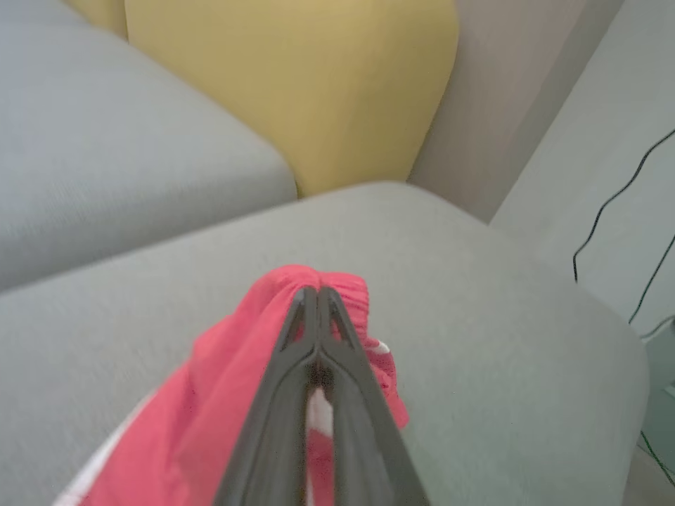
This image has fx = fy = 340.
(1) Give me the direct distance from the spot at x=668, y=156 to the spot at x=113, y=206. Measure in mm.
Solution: Looks like 1059 millimetres.
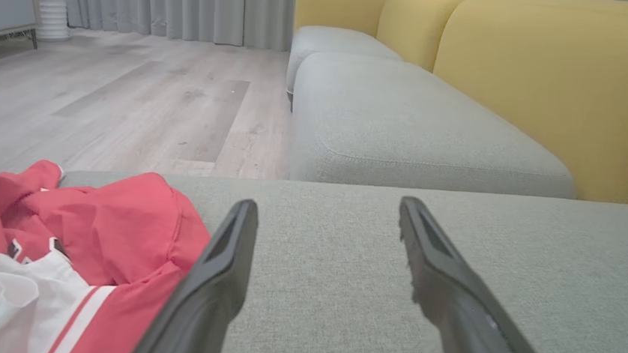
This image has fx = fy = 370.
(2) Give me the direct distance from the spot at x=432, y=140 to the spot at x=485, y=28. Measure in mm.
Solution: Looks like 754 millimetres.
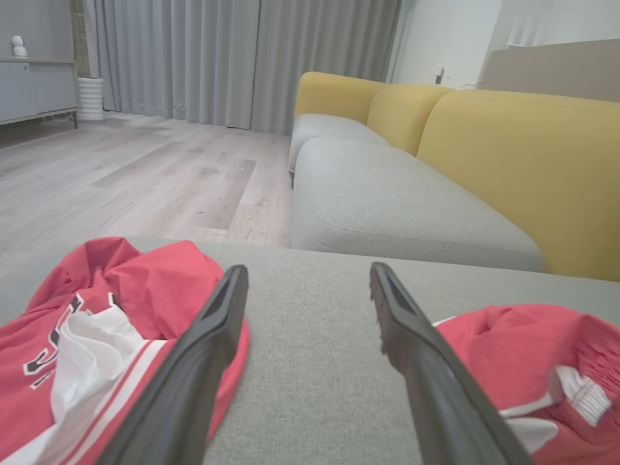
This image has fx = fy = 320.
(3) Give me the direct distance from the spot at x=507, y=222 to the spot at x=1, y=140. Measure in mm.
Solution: Looks like 2796 millimetres.
